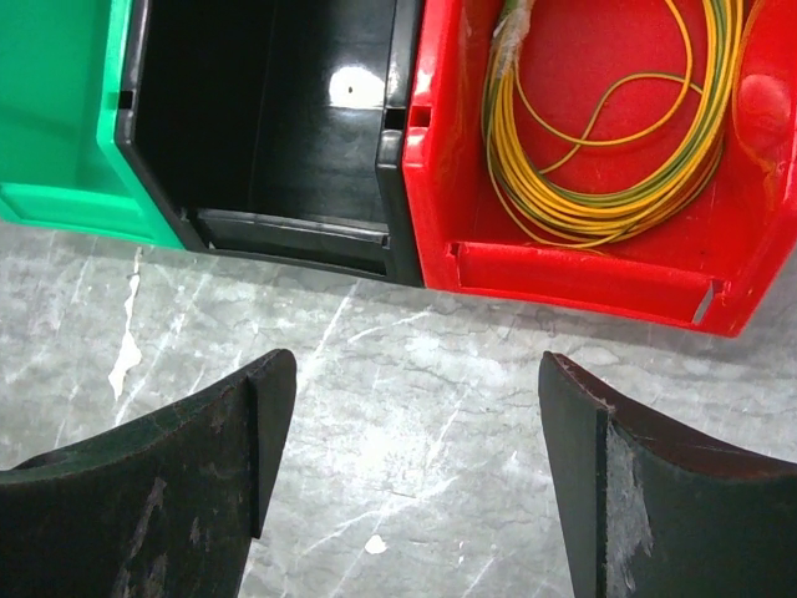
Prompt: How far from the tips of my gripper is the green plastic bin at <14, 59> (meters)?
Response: 0.279

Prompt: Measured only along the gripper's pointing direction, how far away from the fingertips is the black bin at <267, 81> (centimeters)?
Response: 18.2

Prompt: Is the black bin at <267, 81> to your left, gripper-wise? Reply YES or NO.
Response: YES

